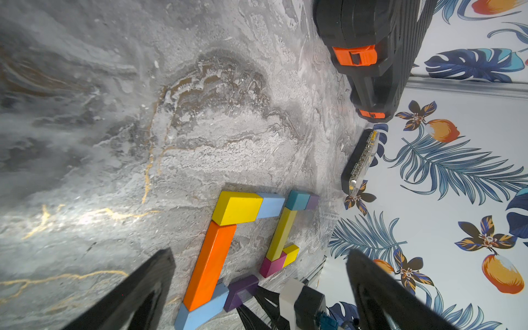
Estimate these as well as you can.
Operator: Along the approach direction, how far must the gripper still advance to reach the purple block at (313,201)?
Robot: 24.2 cm ahead.
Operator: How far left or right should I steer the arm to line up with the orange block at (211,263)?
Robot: For the orange block at (211,263): 5.0 cm to the left.
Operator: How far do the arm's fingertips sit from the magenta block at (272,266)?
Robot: That's about 26.2 cm.
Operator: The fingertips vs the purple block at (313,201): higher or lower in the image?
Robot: The fingertips are lower in the image.
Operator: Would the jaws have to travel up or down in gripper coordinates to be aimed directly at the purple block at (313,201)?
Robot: In the gripper's own frame, pointing straight at the purple block at (313,201) requires the gripper to move down.
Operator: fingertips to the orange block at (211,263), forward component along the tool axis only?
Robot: About 6.3 cm, forward only.
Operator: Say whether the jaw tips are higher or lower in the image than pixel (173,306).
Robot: The jaw tips are higher in the image.
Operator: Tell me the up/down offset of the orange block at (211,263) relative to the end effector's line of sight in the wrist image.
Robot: I'd say 9.3 cm down.
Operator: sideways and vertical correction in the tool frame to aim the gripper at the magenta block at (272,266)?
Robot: The sideways and vertical offset from the gripper's axis to the magenta block at (272,266) is 2.2 cm to the right and 21.7 cm down.
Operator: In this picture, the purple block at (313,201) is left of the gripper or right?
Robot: The purple block at (313,201)? right.
